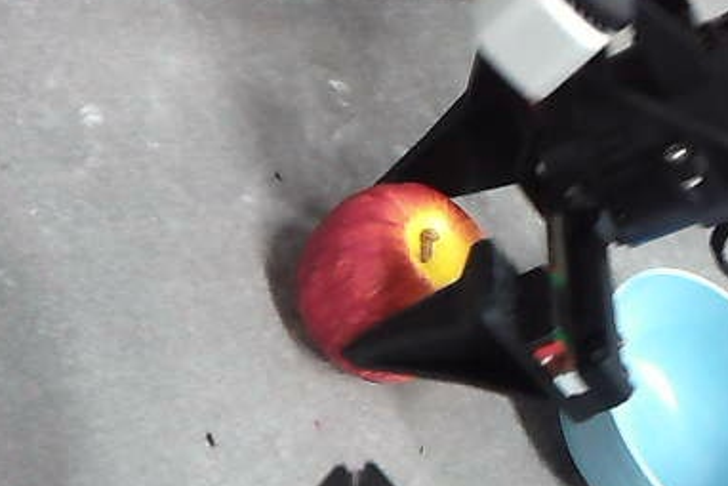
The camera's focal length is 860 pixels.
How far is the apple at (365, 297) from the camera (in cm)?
32.5
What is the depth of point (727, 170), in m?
0.251
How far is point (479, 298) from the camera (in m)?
0.267
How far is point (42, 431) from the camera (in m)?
0.285
